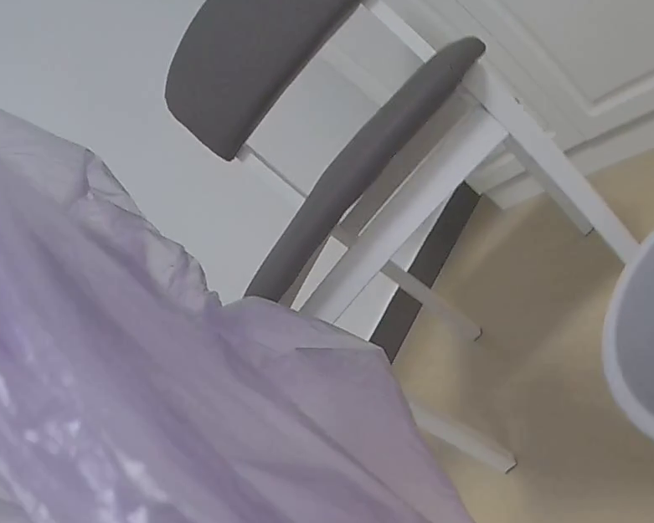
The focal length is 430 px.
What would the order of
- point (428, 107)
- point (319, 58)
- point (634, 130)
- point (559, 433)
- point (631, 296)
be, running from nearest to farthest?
point (631, 296), point (428, 107), point (559, 433), point (634, 130), point (319, 58)

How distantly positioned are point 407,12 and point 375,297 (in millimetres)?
743

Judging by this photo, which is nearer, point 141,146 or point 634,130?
point 634,130

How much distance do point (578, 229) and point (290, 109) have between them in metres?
0.799

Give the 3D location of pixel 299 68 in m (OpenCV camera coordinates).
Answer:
(-0.059, -0.321, 0.744)

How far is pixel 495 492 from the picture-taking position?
550 millimetres

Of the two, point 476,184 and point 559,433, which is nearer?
point 559,433

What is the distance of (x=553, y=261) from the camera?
0.803 meters

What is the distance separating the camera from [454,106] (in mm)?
393

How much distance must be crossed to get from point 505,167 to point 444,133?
29.44 inches

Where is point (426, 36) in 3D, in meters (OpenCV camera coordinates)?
(0.180, -0.485, 0.890)

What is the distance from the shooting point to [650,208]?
62.9 cm

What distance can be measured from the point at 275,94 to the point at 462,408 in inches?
25.88

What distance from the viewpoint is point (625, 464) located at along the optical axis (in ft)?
1.249

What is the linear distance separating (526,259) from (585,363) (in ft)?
1.305

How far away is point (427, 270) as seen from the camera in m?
1.325

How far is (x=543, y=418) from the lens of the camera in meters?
0.558

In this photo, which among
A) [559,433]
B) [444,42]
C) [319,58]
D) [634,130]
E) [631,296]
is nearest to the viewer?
[631,296]

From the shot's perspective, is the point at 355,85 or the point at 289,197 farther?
the point at 355,85

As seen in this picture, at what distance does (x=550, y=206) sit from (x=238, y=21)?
2.531 ft

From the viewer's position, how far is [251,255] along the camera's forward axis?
120.0cm

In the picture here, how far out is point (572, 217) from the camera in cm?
75.9

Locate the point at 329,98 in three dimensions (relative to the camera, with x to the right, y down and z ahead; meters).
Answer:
(-0.009, -0.435, 1.193)
